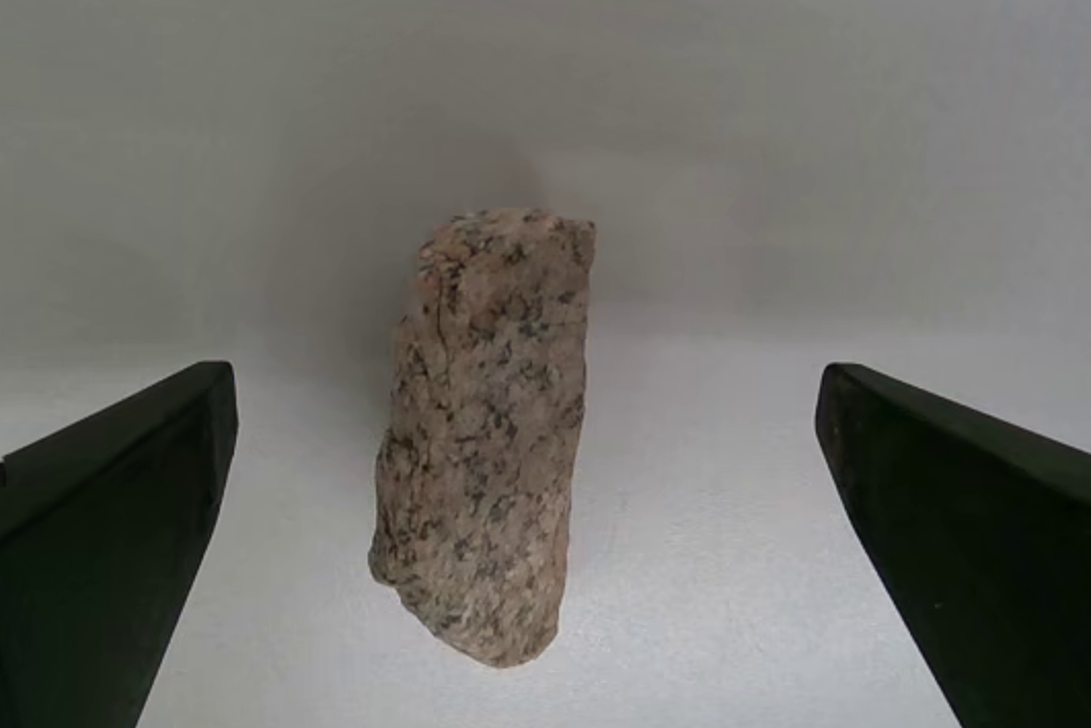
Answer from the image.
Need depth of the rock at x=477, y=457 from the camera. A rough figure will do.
10 centimetres

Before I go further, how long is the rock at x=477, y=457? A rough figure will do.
6 centimetres

